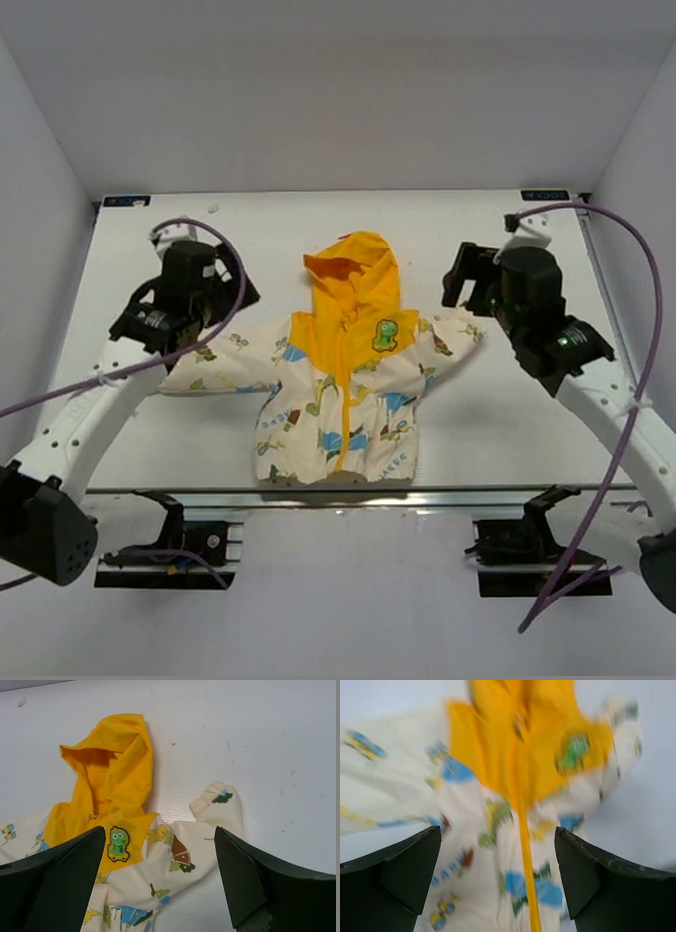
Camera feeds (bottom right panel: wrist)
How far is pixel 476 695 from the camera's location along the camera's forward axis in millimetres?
312

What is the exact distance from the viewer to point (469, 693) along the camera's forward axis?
0.32 m

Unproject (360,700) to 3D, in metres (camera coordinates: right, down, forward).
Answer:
(-0.188, -0.140, 0.267)

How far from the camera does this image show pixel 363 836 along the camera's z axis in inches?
10.01

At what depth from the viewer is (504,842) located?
1.081ft

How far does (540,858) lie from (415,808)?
8.52 inches

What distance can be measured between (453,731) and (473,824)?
13.8cm

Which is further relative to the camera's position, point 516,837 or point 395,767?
point 516,837

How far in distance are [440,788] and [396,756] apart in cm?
7.0

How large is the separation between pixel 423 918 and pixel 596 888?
0.30 m

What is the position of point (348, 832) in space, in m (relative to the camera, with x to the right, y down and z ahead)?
(-0.187, 0.029, 0.245)

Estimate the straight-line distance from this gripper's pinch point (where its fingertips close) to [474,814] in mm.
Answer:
155

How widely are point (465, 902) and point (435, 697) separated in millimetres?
317

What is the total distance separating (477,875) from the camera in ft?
1.08

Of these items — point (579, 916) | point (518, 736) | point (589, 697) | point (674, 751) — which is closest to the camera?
point (579, 916)

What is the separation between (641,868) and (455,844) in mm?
263

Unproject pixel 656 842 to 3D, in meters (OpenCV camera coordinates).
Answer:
(0.374, 0.083, 0.501)

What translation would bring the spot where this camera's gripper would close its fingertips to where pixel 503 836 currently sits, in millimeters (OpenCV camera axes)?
(5, 28, 178)

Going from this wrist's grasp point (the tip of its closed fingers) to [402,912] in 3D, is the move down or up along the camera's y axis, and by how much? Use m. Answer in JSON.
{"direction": "down", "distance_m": 0.032}

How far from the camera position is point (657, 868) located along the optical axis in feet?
1.65

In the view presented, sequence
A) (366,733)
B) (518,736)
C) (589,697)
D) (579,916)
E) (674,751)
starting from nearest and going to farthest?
(579,916), (366,733), (518,736), (589,697), (674,751)

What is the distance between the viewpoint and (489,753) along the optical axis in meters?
0.30

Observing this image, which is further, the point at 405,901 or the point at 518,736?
the point at 518,736

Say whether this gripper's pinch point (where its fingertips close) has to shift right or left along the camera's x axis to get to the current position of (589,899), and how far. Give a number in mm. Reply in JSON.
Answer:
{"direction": "right", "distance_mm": 42}

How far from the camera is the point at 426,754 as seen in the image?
0.29 metres

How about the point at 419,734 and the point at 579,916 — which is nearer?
the point at 579,916

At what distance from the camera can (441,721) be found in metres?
0.30
